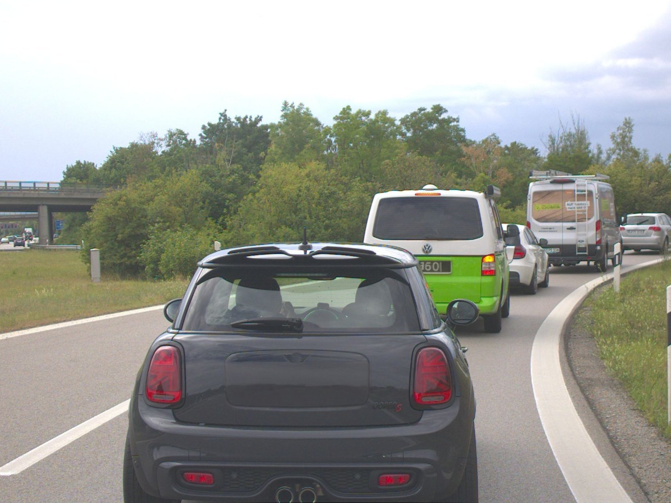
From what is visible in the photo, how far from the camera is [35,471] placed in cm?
893

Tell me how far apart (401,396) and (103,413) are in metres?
5.36

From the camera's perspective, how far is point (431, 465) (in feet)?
21.5

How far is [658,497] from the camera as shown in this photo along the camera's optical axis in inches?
332

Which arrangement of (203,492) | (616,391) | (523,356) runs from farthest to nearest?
1. (523,356)
2. (616,391)
3. (203,492)

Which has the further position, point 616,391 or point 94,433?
point 616,391

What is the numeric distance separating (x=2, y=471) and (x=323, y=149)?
61989 mm

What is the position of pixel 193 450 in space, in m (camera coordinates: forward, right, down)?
(6.59, -0.65, 0.91)

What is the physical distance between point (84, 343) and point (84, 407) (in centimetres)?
596

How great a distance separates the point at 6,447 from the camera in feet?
32.3

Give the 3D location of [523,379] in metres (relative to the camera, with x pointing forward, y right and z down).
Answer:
(14.09, 1.84, 1.25)

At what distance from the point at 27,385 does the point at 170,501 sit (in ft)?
23.7

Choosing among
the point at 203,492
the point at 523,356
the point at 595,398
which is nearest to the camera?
the point at 203,492

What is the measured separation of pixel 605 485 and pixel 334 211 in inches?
1901

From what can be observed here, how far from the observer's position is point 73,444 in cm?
998

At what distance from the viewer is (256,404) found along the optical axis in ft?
22.0

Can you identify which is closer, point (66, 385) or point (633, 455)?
point (633, 455)

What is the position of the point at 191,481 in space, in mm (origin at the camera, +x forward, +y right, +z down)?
(6569, -657, 1044)

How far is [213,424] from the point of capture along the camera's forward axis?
6612mm

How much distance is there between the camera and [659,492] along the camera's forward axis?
28.2ft

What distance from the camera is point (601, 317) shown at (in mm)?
22872

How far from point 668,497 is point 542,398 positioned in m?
4.03

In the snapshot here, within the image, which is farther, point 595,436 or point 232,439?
point 595,436
